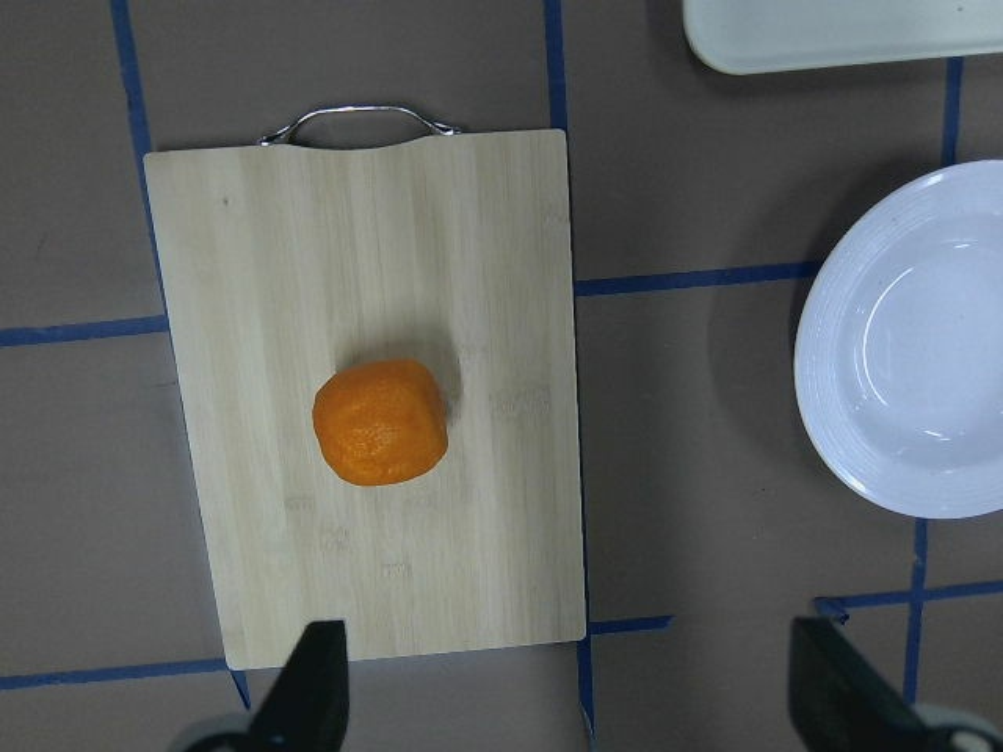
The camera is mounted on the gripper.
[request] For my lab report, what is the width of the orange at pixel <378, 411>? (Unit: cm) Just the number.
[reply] 7.1
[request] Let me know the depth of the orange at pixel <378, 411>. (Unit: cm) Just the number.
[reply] 38.8
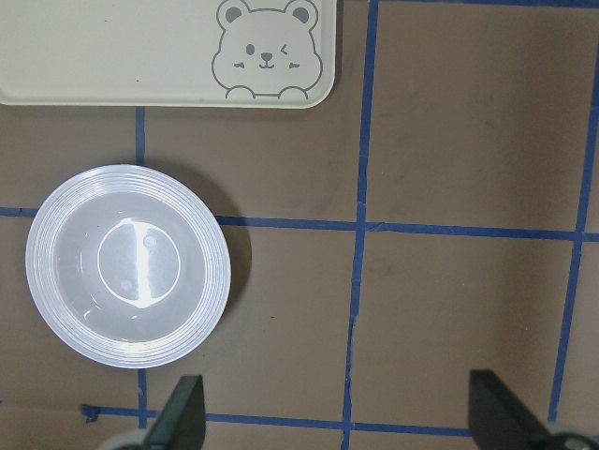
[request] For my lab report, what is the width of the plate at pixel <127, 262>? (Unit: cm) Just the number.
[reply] 22.1
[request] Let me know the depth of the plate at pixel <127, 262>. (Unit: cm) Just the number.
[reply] 49.1
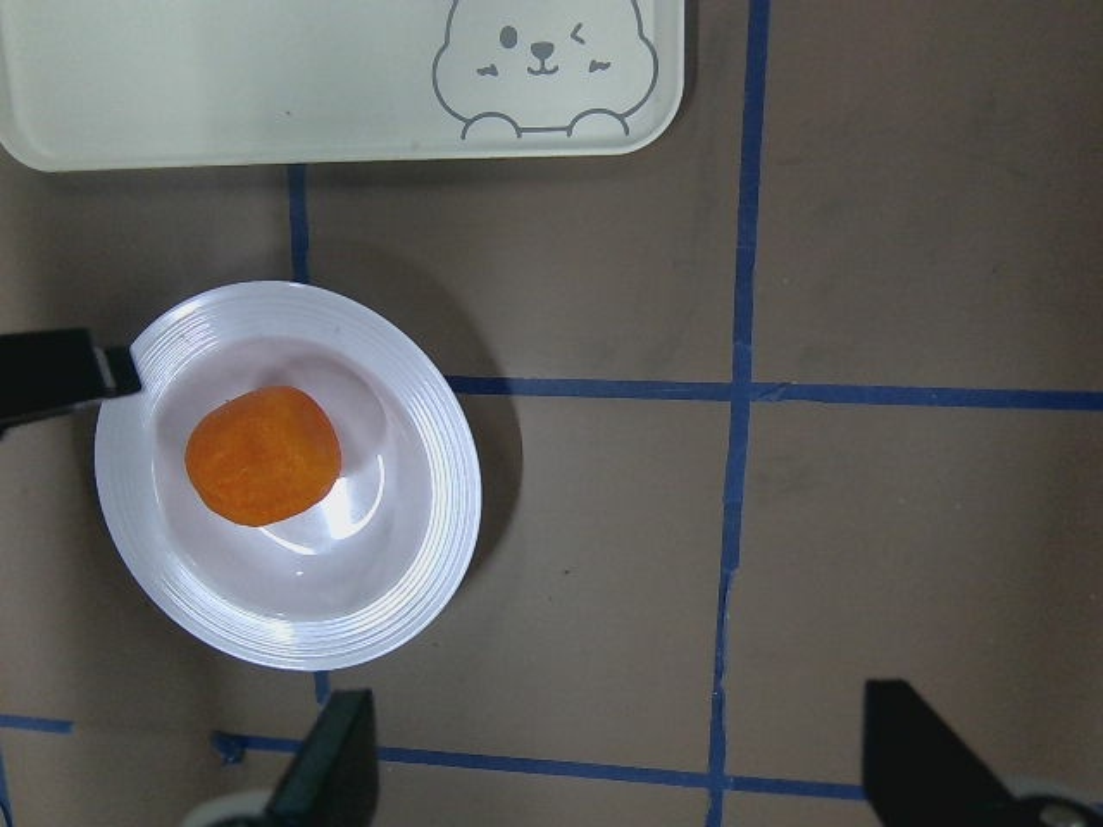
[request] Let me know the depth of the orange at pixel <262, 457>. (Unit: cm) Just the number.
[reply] 40.1
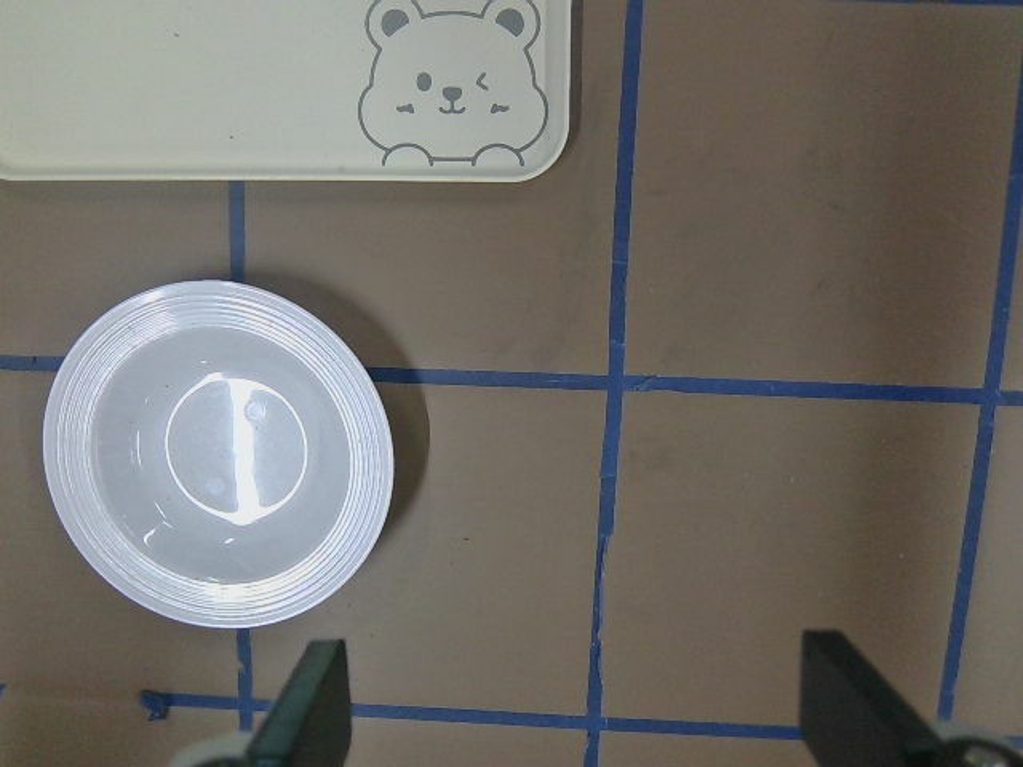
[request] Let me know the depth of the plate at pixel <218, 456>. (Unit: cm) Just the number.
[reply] 49.1
